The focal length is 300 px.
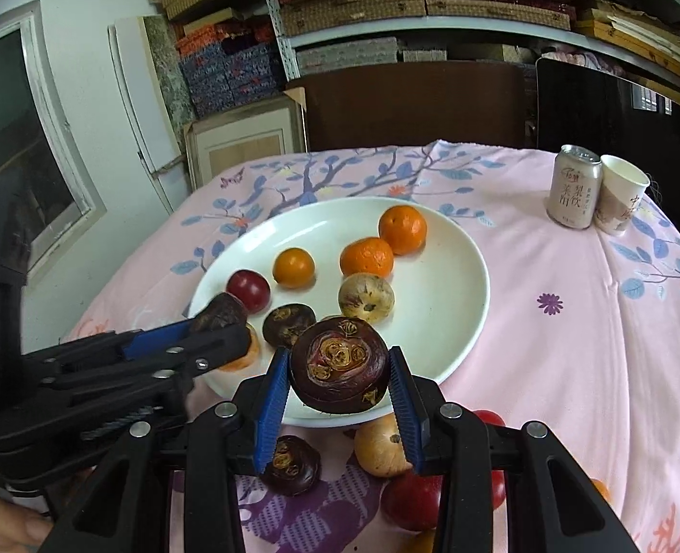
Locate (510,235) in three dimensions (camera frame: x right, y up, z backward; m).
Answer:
(0.188, 0.045, -0.286)

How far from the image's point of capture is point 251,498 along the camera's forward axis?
0.148 metres

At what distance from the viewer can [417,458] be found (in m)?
0.065

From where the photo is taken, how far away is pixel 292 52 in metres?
0.919

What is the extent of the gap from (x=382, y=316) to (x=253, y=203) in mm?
322

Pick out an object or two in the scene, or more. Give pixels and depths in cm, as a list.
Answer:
- loose mangosteen (290,464): 14.8 cm
- can (574,187): 24.5 cm
- pink tablecloth (579,337): 18.0 cm

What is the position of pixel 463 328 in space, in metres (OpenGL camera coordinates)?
(0.084, -0.036, -0.188)

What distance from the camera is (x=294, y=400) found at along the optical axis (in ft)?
0.606

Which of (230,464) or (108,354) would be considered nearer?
(230,464)

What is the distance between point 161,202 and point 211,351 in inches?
55.71

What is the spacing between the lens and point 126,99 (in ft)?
2.874

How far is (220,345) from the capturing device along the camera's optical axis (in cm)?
13.6

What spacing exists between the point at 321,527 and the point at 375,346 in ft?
0.417

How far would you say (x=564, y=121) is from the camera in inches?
25.96

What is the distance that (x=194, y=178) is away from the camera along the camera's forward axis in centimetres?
127.1

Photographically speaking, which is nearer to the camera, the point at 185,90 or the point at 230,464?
the point at 230,464

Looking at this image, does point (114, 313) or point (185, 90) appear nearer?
point (114, 313)

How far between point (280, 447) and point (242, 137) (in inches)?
49.30
